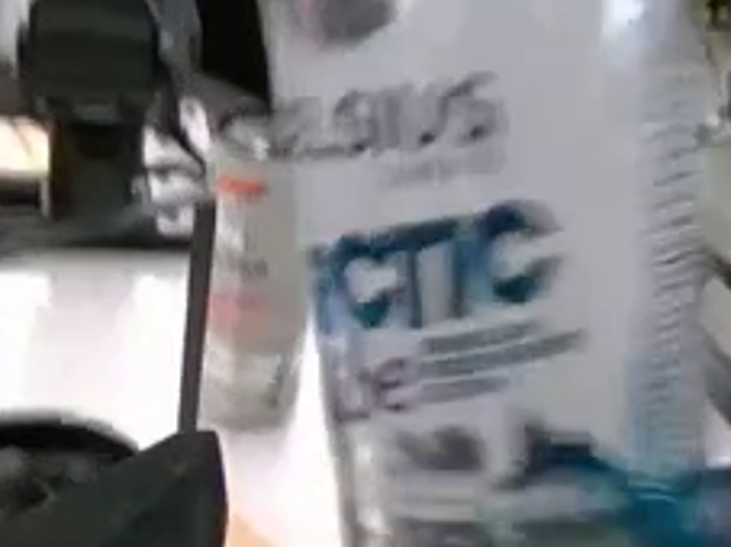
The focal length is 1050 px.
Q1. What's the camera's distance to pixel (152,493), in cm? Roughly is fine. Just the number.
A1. 9

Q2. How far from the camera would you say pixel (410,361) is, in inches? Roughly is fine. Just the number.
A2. 5

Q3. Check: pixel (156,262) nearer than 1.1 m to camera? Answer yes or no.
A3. Yes

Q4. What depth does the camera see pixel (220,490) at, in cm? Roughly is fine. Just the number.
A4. 10

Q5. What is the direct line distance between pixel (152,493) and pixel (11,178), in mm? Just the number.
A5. 637

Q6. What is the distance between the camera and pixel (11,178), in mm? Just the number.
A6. 687

